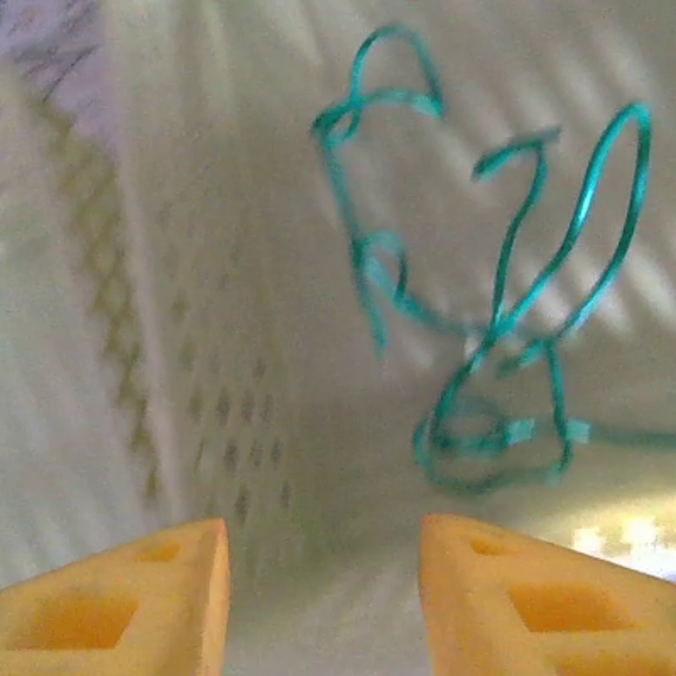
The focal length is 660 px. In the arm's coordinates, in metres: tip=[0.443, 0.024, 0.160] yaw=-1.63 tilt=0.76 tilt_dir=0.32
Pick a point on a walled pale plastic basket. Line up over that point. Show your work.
Walled pale plastic basket: pixel (191, 315)
Where the gripper would land: (457, 504)
Gap right in the image ≈ -0.067 m
Gap up in the image ≈ 0.057 m
Image right, in the arm's axes = (cos(yaw), sin(yaw)) = (cos(-1.63), sin(-1.63)) = (-0.059, -0.998)
Image up, in the arm's axes = (-sin(yaw), cos(yaw)) = (0.998, -0.059)
Move = gap right · image right + gap up · image up = -0.067 · (-0.059, -0.998) + 0.057 · (0.998, -0.059) = (0.061, 0.064) m
Goal = tip + move = (0.443, 0.024) + (0.061, 0.064) = (0.504, 0.088) m
Length of the move = √(0.061² + 0.064²) = 0.088 m
Lined up before moving (within 0.02 m)? 0.088 ≥ 0.02, so no
